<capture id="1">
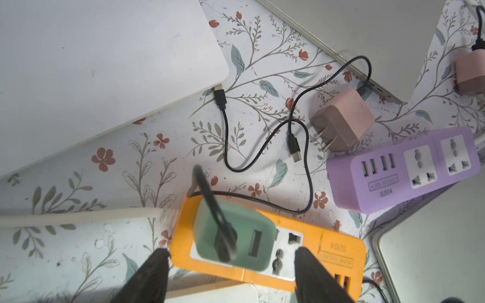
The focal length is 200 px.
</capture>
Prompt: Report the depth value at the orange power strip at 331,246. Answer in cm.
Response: 16.8

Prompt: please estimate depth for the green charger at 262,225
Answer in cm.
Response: 11.0

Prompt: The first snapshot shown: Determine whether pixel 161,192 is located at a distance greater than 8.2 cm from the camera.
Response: yes

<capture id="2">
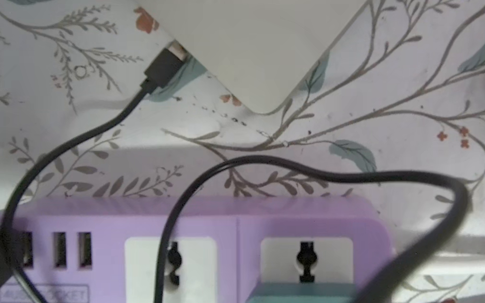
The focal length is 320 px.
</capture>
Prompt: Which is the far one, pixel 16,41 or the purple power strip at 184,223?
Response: pixel 16,41

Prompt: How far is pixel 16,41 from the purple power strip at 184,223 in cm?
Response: 11.6

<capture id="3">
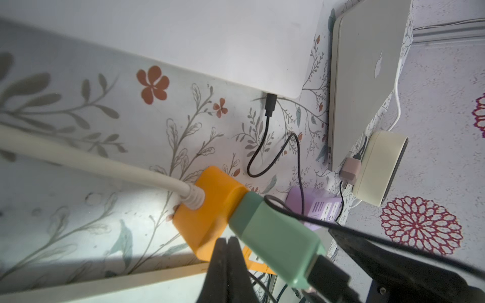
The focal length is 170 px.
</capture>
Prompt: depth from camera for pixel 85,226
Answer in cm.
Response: 8.1

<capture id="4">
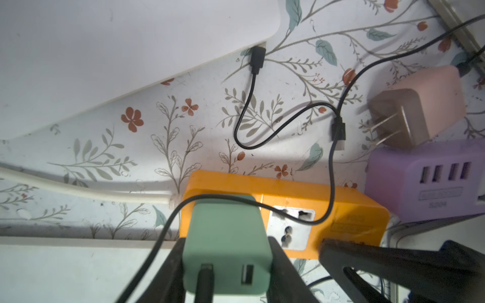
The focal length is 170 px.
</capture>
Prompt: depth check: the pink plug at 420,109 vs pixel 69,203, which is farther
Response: pixel 69,203

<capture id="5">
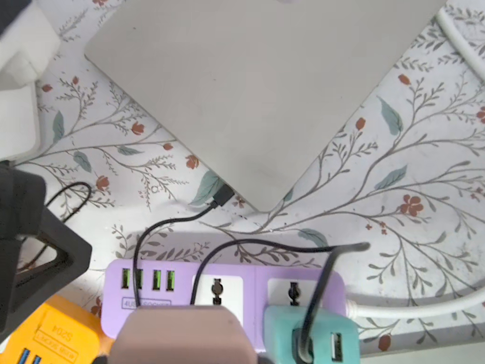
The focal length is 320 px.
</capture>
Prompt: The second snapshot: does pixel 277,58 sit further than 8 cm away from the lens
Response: yes

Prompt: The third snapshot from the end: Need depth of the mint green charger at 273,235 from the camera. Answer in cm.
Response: 8.4

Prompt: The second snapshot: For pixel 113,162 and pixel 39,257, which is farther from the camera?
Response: pixel 113,162

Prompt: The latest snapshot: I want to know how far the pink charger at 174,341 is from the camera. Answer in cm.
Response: 8.1

